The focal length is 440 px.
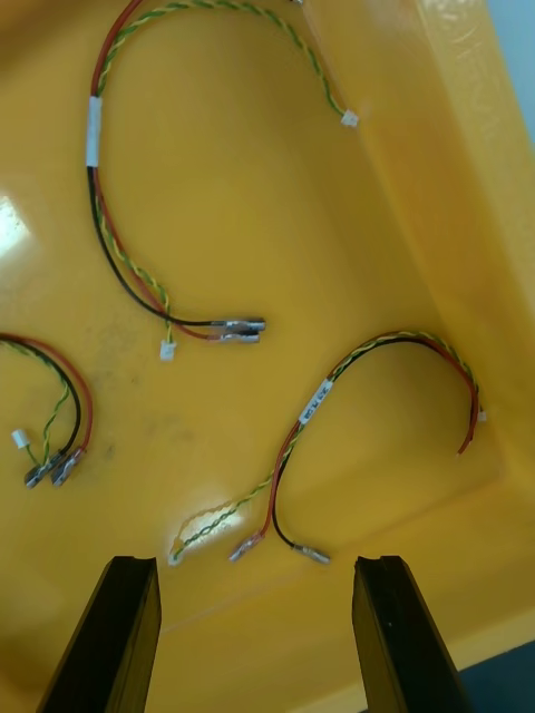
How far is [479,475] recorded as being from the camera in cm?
21.8

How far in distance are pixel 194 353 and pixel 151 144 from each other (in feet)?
0.28

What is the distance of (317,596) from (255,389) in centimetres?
11.2

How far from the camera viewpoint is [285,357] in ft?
0.64

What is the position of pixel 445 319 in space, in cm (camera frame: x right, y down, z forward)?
(8.2, -1.6, 19.1)

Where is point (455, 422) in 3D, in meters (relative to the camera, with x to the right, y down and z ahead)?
(0.094, 0.032, 0.209)

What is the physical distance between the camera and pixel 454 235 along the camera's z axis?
14.5cm

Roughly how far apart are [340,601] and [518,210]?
18.6cm

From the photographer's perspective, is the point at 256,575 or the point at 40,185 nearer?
the point at 40,185

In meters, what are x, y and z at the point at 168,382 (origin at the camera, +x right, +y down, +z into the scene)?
(-0.040, 0.012, 0.196)

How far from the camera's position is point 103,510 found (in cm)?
21.6

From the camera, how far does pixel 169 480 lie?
0.696ft

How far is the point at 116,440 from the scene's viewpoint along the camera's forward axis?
20.4cm

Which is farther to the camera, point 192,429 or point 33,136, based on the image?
point 192,429

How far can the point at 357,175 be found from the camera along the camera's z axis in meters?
0.17

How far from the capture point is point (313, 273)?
18.4 centimetres

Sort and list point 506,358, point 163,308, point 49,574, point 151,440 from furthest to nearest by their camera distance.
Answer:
1. point 49,574
2. point 151,440
3. point 163,308
4. point 506,358

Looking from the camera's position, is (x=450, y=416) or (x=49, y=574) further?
(x=49, y=574)

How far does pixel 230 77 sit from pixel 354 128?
1.97 inches

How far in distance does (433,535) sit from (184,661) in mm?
143

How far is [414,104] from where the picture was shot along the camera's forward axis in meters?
0.12

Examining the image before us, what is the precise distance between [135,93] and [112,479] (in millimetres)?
166

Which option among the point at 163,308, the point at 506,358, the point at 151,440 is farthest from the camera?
the point at 151,440
